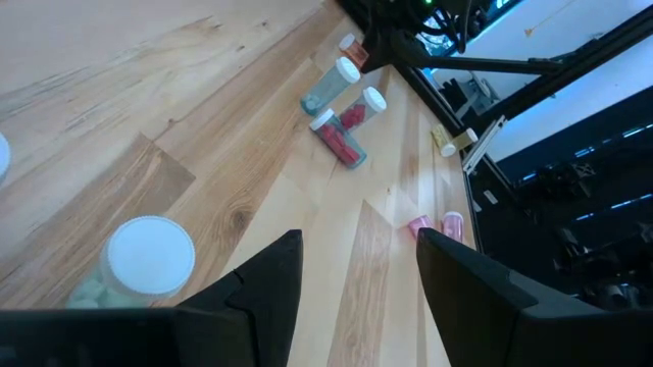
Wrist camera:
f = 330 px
Prompt: If the image were flipped horizontally, which would be further left, the small pink bottle located at x=452, y=219 or the white cap located at x=345, y=66? Answer in JSON.
Response: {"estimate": "the small pink bottle"}

Prompt: Mirror the photo across its vertical centre line. From the small pink bottle located at x=452, y=219, which way is the white cap located at x=345, y=66 now, left or right? Answer in JSON.
Response: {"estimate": "right"}

